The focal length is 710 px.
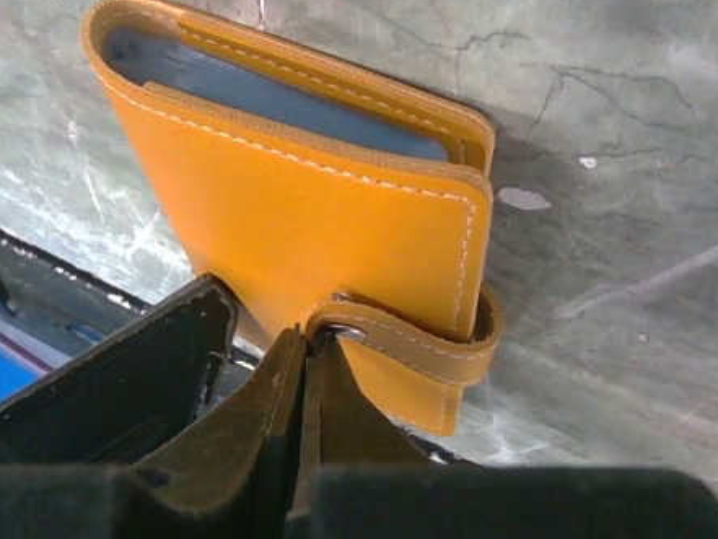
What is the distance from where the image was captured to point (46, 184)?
0.219m

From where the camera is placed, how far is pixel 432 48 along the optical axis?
10.2 cm

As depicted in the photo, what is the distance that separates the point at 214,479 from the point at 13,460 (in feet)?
0.353

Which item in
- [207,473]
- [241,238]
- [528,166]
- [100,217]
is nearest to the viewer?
[207,473]

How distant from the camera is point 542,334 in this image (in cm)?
14.9

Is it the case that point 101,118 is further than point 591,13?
Yes

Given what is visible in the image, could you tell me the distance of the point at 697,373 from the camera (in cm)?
13.4

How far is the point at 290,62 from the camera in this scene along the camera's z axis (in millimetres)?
115

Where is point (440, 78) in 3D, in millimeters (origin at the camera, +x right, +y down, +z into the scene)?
(12, -29, 106)

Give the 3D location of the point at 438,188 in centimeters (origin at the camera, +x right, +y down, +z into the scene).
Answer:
(1.1, -1.2, 10.1)

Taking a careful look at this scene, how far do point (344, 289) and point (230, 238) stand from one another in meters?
0.027

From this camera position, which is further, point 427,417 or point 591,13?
point 427,417

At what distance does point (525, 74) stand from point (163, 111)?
58mm

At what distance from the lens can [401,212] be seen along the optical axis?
0.355 ft

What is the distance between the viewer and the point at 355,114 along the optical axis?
115 mm

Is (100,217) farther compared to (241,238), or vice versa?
(100,217)

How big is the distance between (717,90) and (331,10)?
2.13 inches

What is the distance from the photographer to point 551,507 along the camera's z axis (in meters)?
0.032

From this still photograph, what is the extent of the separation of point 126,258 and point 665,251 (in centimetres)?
17.9

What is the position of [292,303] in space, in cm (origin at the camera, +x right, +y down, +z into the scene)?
(-1.5, 0.8, 16.0)

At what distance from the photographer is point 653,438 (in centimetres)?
16.2

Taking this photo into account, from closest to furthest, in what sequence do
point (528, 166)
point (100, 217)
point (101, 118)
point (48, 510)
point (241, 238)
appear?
point (48, 510), point (528, 166), point (241, 238), point (101, 118), point (100, 217)

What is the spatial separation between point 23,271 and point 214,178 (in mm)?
226
